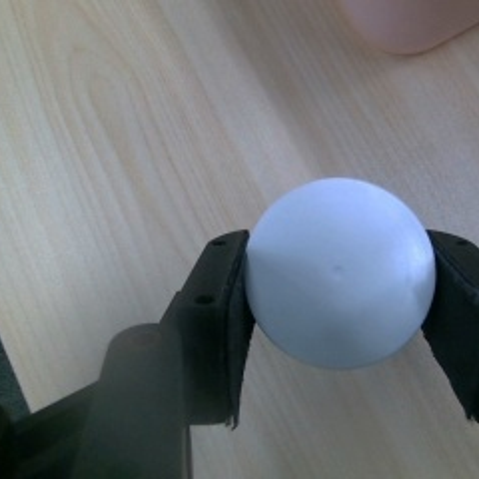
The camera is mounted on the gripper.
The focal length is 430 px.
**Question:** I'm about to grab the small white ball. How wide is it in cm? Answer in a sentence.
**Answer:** The real-world width of the small white ball is close to 3.9 centimeters.

